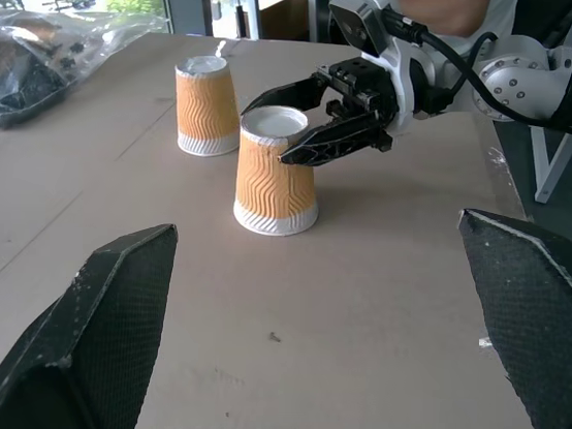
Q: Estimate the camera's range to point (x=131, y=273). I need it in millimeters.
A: I'd estimate 74 mm.
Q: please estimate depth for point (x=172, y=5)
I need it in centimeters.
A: Point (x=172, y=5) sits about 98.1 cm away.
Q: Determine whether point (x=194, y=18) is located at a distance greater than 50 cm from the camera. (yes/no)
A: yes
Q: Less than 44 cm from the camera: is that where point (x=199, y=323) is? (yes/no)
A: yes
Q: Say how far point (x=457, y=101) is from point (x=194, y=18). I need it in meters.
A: Around 0.870 m.
